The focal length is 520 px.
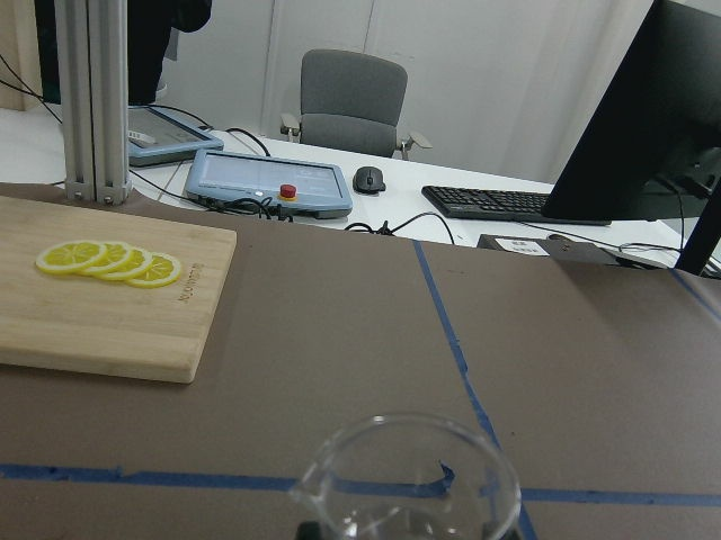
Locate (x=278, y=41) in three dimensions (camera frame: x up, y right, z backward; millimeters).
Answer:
(1021, -372, -2337)

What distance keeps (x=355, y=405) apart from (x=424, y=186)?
83.9cm

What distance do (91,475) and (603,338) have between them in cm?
51.6

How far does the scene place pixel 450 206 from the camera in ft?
3.62

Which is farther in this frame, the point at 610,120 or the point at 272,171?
the point at 272,171

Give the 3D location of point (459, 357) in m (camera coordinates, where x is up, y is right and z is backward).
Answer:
(-0.087, 0.094, -0.506)

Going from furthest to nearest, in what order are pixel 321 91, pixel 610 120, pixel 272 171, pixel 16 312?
pixel 321 91 > pixel 272 171 > pixel 610 120 > pixel 16 312

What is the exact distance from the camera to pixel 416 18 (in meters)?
2.36

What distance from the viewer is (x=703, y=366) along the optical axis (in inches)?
22.73

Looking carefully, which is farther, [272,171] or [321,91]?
[321,91]

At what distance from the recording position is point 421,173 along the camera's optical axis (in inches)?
51.78

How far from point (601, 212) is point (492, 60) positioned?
1.90 m

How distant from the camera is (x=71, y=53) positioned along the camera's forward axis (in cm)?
53.5

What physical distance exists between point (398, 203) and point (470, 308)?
21.76 inches

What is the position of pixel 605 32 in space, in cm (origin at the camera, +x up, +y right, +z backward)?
(97.9, 100.8, -215.0)

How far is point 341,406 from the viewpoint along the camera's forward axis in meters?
0.42

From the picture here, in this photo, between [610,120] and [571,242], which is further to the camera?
[571,242]

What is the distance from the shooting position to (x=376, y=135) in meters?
2.15

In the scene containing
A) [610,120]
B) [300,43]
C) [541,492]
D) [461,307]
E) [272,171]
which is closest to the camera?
[541,492]

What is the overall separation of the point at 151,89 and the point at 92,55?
1.09m

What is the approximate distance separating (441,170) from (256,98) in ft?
4.60

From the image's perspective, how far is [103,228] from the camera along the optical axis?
1.792 feet

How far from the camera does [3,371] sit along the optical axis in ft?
1.24
